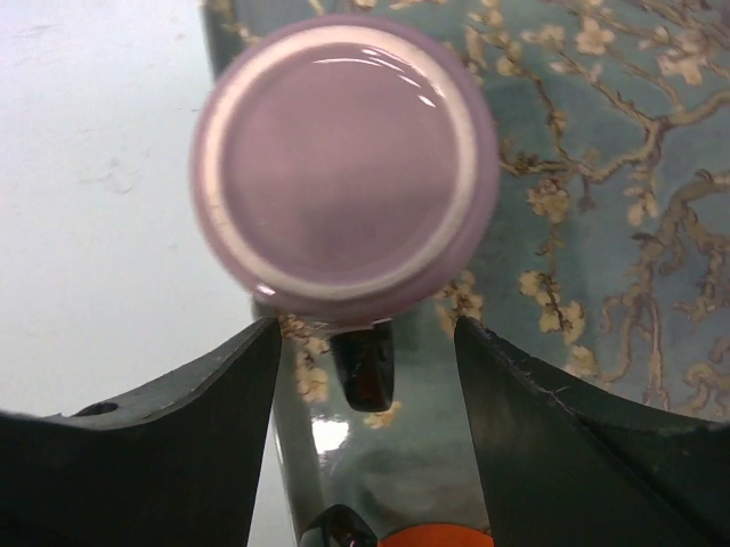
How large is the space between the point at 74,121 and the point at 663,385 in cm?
29.6

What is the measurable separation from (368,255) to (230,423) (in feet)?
0.17

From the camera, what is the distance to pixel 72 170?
214 mm

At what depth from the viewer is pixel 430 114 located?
113 millimetres

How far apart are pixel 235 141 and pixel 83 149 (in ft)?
0.47

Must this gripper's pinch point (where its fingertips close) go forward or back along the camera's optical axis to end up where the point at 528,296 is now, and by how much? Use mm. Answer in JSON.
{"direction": "forward", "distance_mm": 43}

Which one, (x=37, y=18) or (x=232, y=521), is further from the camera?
(x=37, y=18)

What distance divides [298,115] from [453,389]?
0.13 meters

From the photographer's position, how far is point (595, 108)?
0.628 feet

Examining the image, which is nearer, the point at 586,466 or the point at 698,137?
the point at 586,466

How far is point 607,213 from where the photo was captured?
0.19 meters

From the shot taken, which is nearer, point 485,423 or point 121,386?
point 485,423

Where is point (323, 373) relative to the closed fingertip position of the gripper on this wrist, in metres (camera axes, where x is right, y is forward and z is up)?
(-0.020, 0.050, -0.027)

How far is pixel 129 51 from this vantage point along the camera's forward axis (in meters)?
0.21

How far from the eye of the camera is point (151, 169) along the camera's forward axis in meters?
0.21

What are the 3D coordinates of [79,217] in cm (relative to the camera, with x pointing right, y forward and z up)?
(-14.0, 21.3, 2.9)

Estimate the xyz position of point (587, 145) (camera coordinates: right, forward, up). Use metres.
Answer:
(0.094, 0.191, 0.057)

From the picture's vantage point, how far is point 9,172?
0.22 m

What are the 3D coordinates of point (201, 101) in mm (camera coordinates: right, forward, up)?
(-80, 210, 82)

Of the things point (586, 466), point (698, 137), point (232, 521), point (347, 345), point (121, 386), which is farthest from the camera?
point (121, 386)

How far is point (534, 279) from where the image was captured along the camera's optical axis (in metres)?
0.19

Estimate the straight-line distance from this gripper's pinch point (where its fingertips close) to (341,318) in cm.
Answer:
3.3

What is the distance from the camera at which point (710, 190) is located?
18.8 centimetres

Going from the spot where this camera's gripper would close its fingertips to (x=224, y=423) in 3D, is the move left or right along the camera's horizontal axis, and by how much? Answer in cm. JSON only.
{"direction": "left", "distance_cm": 3.0}

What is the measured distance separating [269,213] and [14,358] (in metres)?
0.18

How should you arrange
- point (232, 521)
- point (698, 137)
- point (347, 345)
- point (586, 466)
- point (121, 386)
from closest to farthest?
point (586, 466)
point (232, 521)
point (347, 345)
point (698, 137)
point (121, 386)

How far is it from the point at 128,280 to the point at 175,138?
0.07 metres
